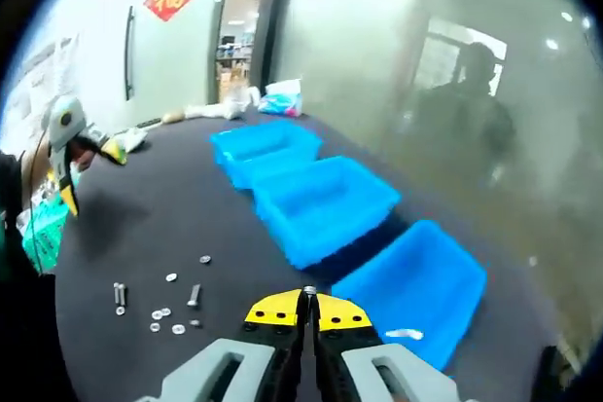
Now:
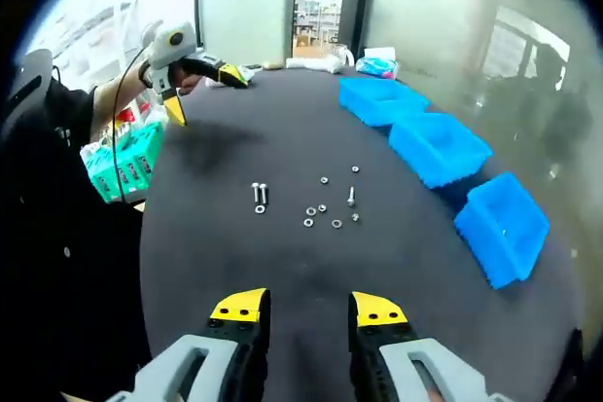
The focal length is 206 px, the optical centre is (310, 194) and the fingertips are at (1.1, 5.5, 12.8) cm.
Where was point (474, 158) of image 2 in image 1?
[371, 212]
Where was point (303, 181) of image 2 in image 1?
[158, 277]
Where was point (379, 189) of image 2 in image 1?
[236, 278]
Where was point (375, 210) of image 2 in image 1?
[223, 309]
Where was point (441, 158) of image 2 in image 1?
[298, 237]
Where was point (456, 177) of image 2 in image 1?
[340, 245]
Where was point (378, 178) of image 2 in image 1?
[238, 263]
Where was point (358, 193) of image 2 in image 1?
[206, 290]
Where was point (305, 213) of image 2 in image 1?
[152, 317]
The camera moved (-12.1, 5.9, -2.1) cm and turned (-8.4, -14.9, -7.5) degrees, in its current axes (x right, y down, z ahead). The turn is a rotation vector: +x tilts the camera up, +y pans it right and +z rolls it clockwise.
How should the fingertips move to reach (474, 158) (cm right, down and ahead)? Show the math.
In image 1: (371, 212)
Lens distortion: too large to triangulate
Estimated depth ~ 22.2 cm
Right of the camera ~ 23.5 cm
Down from the camera ~ -5.3 cm
From the fingertips = (right, down, depth) - fingertips = (23.5, -5.3, 22.2) - (1.1, 5.5, 12.8) = (22.4, -10.8, 9.4) cm
Between the fingers? no
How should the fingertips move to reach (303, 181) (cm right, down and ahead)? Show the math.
In image 1: (158, 277)
Lens distortion: too large to triangulate
Estimated depth ~ 23.5 cm
Right of the camera = (x - centre x) * depth / focal length = (303 - 310) * 23.5 / 206 = -0.8 cm
Down from the camera = (y - centre y) * depth / focal length = (181 - 194) * 23.5 / 206 = -1.5 cm
From the fingertips = (right, down, depth) - fingertips = (-0.8, -1.5, 23.5) - (1.1, 5.5, 12.8) = (-1.9, -7.0, 10.7) cm
Between the fingers? no
